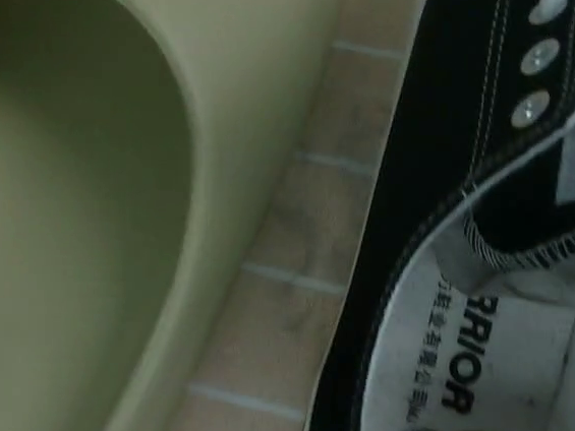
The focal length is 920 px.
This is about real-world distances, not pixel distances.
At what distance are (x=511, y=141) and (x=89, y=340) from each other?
13.4cm

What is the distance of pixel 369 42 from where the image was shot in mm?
326

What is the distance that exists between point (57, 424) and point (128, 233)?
62 mm

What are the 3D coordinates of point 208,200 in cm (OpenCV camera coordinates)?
(-2.1, -0.4, 24.8)

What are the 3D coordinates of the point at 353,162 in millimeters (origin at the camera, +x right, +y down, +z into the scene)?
(22, -18, 311)

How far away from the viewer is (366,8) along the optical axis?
0.331m

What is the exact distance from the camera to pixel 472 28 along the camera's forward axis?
0.909 feet

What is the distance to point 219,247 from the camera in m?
0.261

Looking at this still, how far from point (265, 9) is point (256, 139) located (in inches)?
1.52

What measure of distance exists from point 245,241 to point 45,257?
62 millimetres

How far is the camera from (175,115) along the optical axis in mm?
287

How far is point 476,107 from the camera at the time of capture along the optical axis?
26.0 cm

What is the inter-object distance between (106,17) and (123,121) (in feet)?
0.118

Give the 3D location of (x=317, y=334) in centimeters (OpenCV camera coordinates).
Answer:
(0.9, 3.8, 29.2)

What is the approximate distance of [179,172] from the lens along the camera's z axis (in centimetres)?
27.5

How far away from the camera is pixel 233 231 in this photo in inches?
10.57

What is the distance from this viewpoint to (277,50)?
0.280 meters

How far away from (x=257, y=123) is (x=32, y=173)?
75 mm
